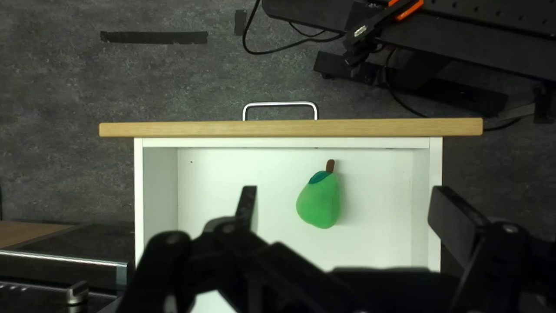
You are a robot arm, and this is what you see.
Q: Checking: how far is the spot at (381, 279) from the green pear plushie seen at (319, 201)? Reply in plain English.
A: Roughly 0.30m in a straight line.
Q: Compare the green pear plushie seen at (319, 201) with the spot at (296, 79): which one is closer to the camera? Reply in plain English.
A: It's the green pear plushie seen at (319, 201).
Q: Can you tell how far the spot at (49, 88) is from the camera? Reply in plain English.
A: Roughly 1.45m.
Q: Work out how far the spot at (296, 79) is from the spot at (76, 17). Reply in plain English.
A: Straight line: 1.03m.
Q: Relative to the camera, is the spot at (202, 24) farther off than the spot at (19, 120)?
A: No
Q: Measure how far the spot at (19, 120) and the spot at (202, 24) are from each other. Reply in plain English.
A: approx 0.99m
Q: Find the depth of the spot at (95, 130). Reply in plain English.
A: 1.40m or so.
